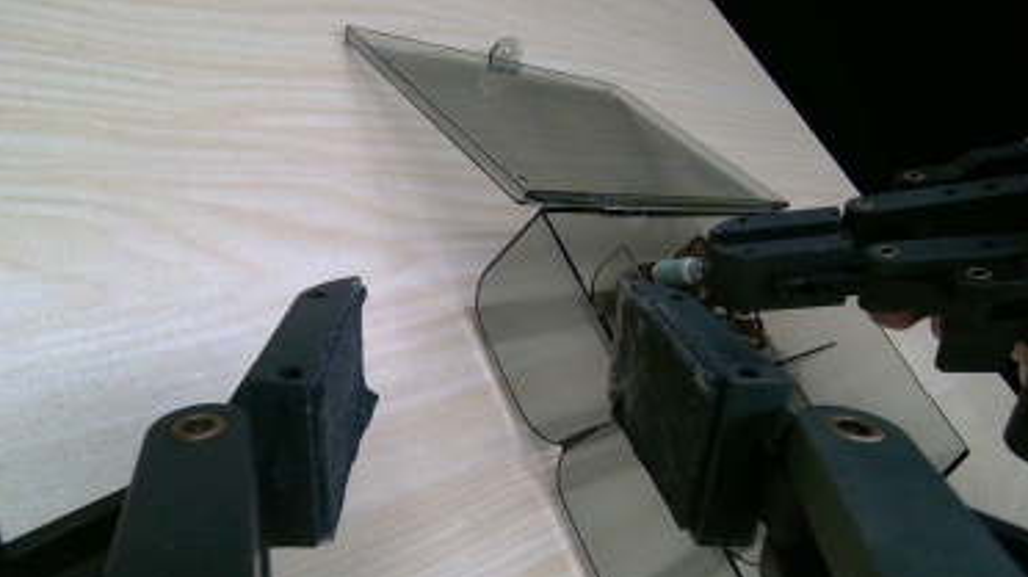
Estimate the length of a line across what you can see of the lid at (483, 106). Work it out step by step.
True size ~ 15.6 cm
Endpoints: (355, 49), (718, 211)
Size in the image = sqrt((718 - 355)**2 + (211 - 49)**2) = 398 px
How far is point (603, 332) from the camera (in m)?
0.15
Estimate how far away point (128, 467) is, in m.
0.13
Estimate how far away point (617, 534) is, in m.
0.16
